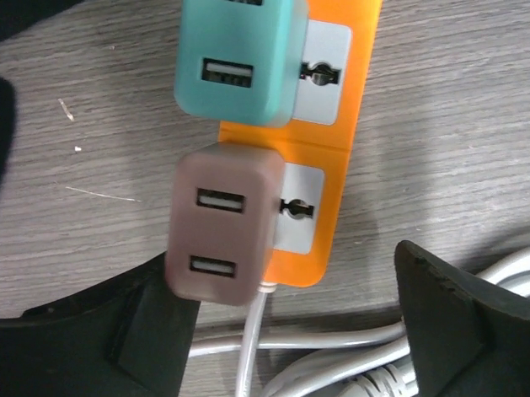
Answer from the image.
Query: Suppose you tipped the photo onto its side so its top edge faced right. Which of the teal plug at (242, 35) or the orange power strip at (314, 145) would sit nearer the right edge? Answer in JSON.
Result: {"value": "the teal plug"}
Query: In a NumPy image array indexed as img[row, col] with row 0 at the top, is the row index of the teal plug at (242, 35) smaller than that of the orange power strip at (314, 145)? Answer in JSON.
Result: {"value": "yes"}
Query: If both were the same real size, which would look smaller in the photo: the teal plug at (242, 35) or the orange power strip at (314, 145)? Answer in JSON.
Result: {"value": "the orange power strip"}
